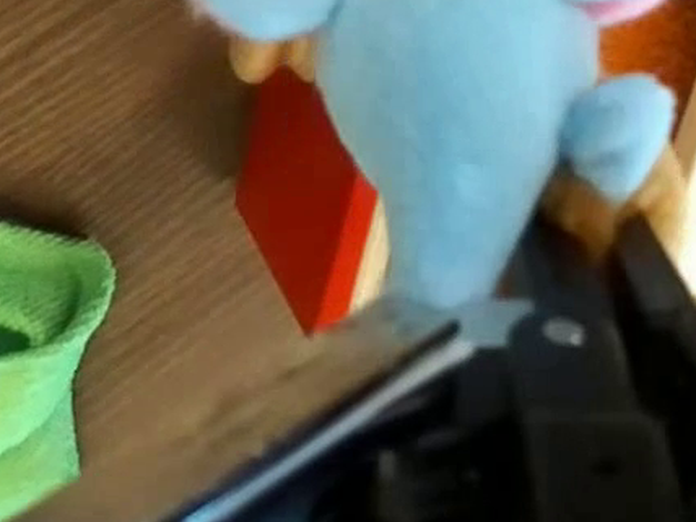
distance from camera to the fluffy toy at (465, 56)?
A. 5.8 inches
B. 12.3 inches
A
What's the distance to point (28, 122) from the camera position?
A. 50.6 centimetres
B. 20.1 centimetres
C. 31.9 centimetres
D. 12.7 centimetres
C
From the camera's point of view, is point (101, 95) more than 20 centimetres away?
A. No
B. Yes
B
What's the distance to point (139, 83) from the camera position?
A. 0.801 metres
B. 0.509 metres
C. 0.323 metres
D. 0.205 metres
C
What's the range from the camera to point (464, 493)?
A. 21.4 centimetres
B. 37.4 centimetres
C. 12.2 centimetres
C
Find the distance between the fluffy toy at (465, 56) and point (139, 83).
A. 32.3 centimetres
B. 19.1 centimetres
B
